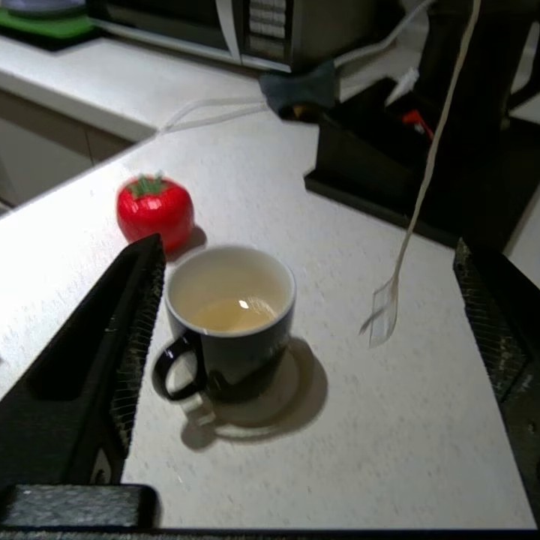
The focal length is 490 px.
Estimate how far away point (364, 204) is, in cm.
55.9
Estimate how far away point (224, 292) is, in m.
0.364
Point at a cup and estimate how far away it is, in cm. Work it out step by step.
Position in the image: (231, 286)
Endpoints: (214, 400), (237, 246)
Span in the image = √((237 - 214)² + (400 - 246)²) = 156 px
Physical span ≈ 12.0 cm
Depth = focal length × physical span / span in the image = 490 × 12.0 / 156 = 37.7 cm
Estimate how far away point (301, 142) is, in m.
0.703
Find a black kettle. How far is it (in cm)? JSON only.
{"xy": [484, 100], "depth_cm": 61.9}
